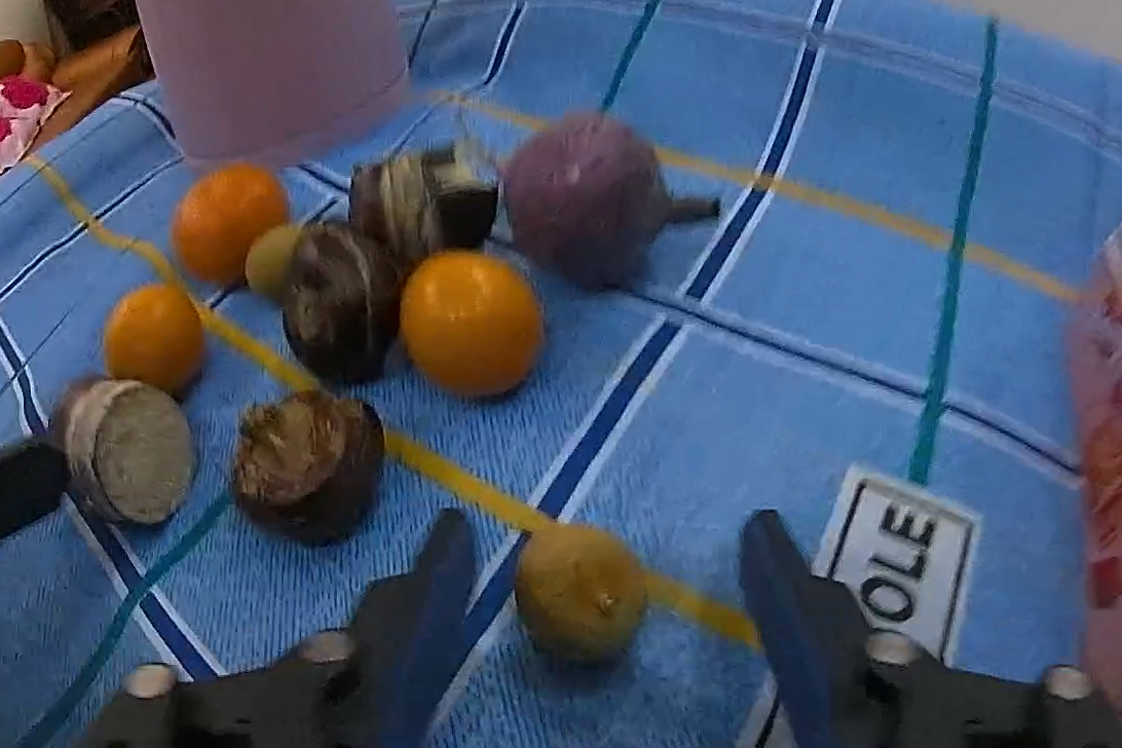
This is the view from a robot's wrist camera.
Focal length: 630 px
The width of the small yellowish round fruit at column 583, row 588 is one inch.
The small yellowish round fruit at column 583, row 588 is at a depth of four inches.
